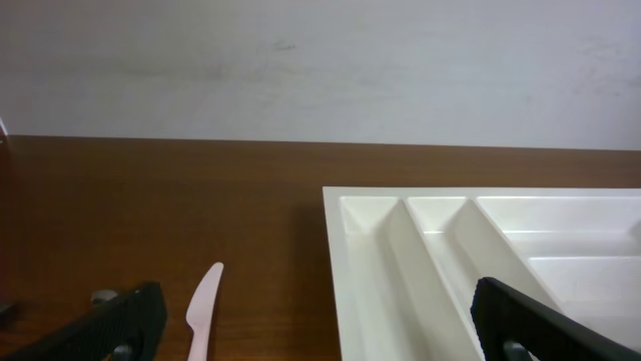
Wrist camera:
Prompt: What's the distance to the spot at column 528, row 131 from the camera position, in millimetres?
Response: 630

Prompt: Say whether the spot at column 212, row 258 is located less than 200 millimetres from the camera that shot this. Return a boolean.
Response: false

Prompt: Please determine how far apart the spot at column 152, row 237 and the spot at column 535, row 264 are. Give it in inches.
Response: 15.5

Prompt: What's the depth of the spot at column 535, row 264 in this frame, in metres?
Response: 0.300

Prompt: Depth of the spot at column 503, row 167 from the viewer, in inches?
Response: 21.9

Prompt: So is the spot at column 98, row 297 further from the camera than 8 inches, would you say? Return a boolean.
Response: true

